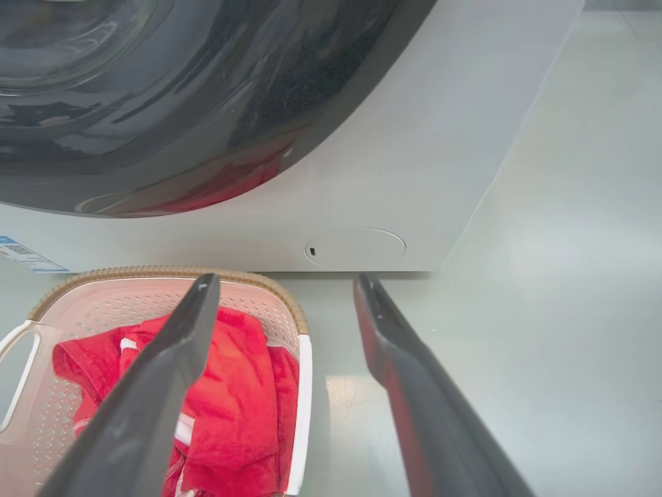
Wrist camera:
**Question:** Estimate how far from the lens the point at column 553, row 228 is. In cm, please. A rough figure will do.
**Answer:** about 47 cm

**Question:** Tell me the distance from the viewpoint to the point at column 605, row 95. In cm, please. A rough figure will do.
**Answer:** about 58 cm

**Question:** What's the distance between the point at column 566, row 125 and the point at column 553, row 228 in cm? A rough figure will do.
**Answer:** about 19 cm

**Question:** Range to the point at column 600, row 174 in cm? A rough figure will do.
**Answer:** about 50 cm

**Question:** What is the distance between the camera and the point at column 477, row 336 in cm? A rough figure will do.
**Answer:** about 41 cm

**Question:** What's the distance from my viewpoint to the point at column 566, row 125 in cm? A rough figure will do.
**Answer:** about 55 cm

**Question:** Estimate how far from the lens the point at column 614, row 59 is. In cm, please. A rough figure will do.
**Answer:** about 61 cm

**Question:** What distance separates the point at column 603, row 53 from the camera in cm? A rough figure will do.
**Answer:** about 62 cm

